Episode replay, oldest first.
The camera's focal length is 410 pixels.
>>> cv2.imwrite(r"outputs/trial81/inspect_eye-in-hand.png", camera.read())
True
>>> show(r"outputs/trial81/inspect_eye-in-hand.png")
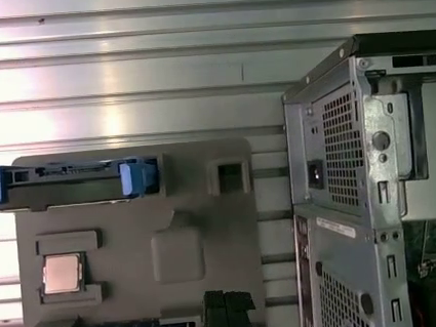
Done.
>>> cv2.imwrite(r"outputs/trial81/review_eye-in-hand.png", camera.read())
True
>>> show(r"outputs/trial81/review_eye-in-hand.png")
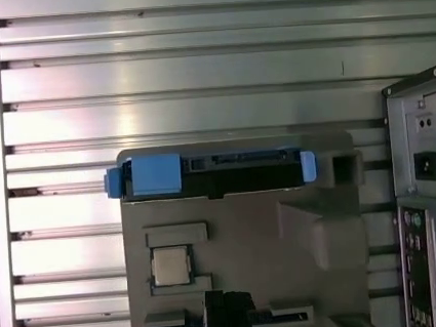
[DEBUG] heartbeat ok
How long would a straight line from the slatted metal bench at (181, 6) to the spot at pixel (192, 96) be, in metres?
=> 0.09 meters
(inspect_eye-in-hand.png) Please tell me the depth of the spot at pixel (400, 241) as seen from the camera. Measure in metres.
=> 0.21 meters
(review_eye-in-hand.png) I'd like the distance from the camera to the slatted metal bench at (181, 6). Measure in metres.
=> 0.38 meters
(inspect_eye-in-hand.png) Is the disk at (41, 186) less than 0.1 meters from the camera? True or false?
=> false
